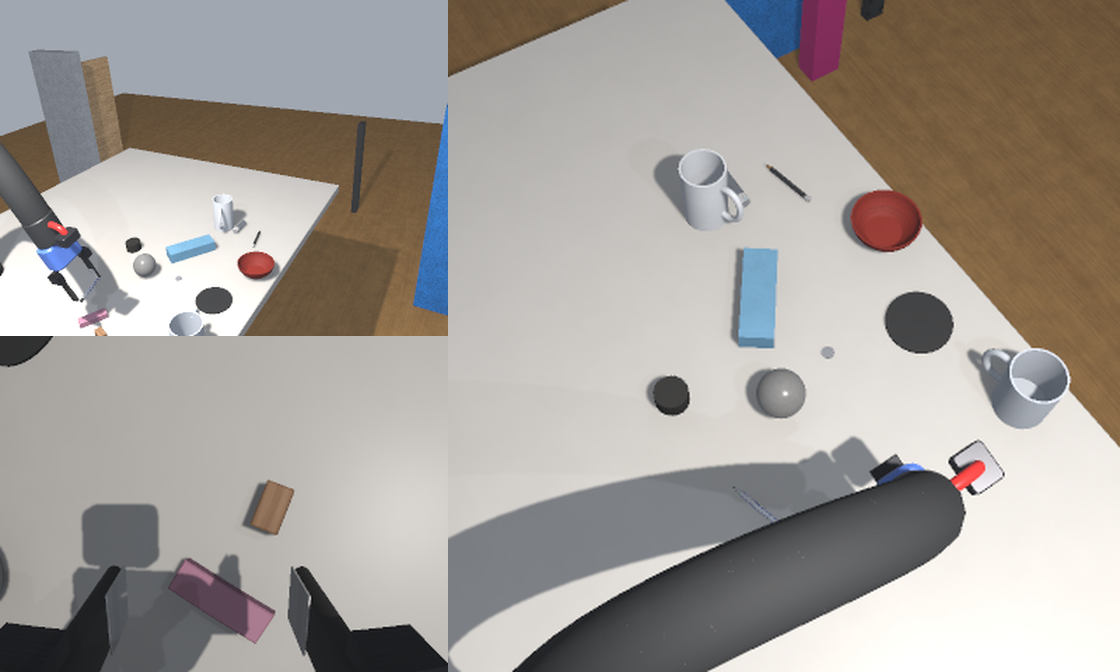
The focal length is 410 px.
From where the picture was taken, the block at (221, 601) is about 26.6 cm away.
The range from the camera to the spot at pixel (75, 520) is 30.4 cm.
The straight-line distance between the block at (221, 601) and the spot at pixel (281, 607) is 4.3 cm.
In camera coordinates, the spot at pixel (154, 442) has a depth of 29.7 cm.
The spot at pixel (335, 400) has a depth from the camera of 27.7 cm.
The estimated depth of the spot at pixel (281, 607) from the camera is 27.6 cm.
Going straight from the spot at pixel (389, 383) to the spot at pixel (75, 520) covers 26.0 cm.
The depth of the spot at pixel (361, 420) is 27.4 cm.
